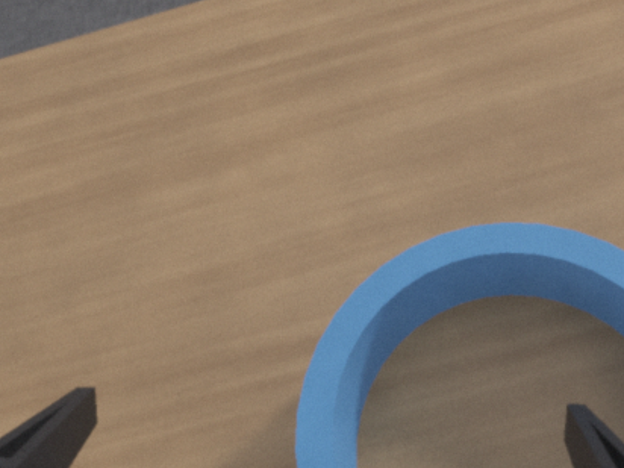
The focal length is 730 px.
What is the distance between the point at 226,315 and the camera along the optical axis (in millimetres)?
208

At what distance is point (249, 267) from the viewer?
214 millimetres

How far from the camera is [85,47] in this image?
0.924 feet

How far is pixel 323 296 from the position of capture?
203mm

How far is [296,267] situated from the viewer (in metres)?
0.210

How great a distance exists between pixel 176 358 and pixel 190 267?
2.8 centimetres

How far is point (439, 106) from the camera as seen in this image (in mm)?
224

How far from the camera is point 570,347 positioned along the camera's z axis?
17.8 centimetres

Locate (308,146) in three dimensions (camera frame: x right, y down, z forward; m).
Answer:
(-0.001, -0.028, 0.230)

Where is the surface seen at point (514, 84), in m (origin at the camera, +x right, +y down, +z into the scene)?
(0.063, -0.047, 0.221)

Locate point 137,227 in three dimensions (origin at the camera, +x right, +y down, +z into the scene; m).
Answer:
(-0.054, -0.002, 0.232)

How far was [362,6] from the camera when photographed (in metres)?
0.255

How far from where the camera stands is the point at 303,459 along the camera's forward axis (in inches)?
6.24
